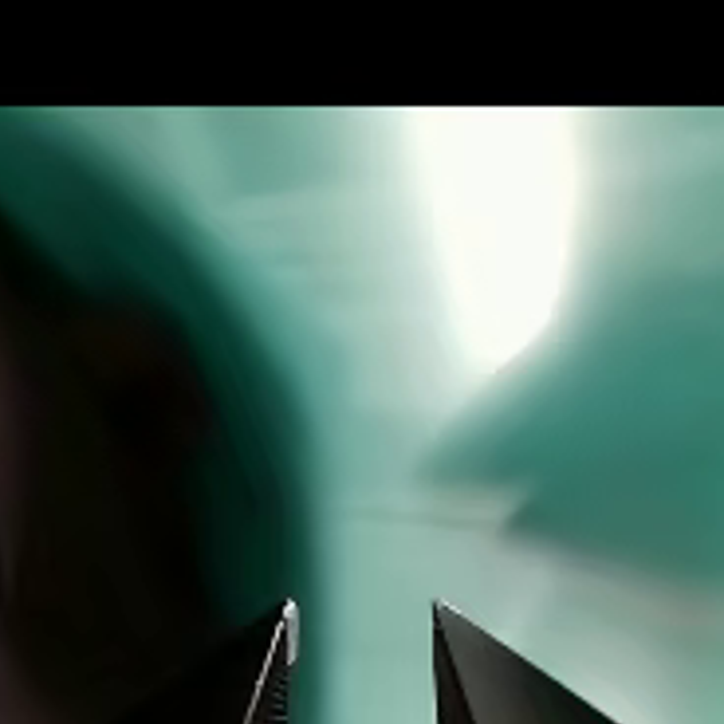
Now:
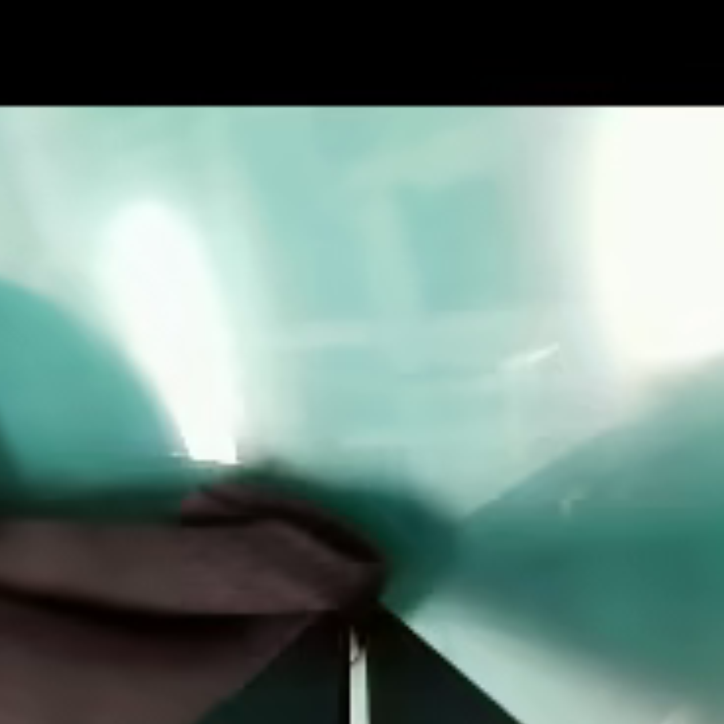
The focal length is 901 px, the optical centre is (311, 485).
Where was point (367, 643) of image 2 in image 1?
on the gripper
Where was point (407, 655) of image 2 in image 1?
on the gripper
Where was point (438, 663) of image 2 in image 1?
on the gripper
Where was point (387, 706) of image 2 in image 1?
on the gripper
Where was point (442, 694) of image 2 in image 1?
on the gripper
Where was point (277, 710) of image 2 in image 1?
on the gripper
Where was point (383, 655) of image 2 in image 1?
on the gripper
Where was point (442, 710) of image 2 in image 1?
on the gripper
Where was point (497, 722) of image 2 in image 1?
on the gripper
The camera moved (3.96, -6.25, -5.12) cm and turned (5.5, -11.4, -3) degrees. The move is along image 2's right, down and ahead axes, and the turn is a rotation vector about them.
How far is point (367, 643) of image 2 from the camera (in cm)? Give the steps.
Same point in image 1: it moves with the camera, so can't triangulate
Estimated depth ≈ 15.0 cm
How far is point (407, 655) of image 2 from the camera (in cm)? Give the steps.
Same point in image 1: it moves with the camera, so can't triangulate
Estimated depth ≈ 13.9 cm
